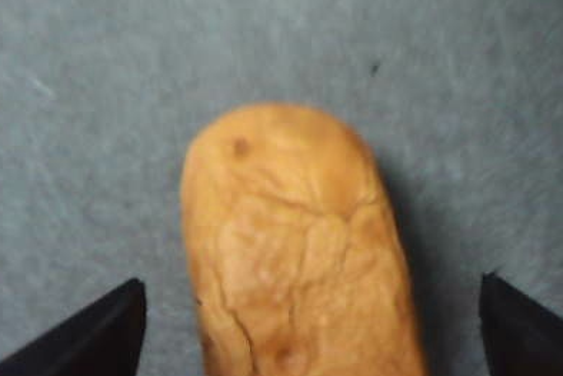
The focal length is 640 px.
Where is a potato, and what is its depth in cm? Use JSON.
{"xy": [303, 296], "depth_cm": 12.8}
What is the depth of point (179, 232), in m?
0.179
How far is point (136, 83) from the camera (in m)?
0.195
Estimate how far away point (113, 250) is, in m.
0.178
